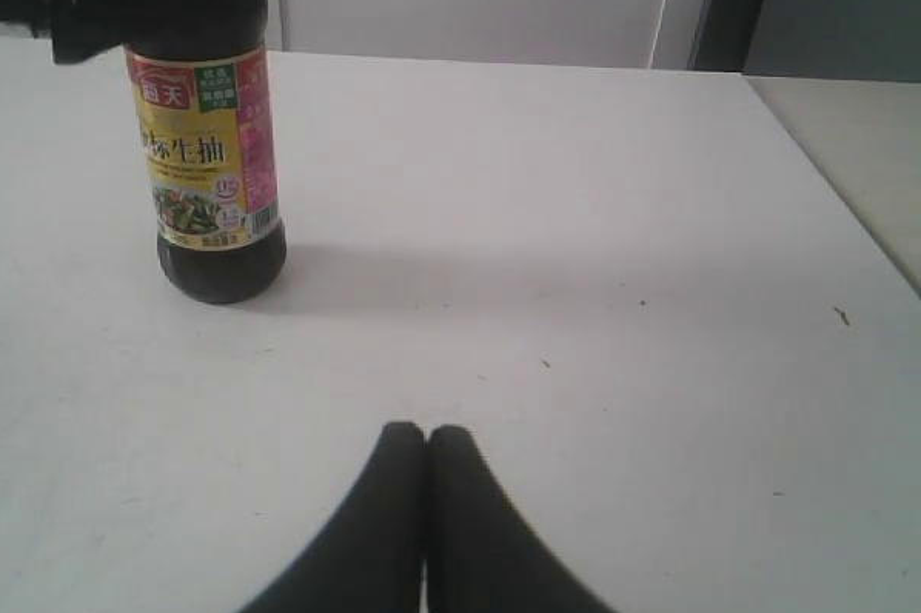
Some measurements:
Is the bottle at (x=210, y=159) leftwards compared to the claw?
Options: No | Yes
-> Yes
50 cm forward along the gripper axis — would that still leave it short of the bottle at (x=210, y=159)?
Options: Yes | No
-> No
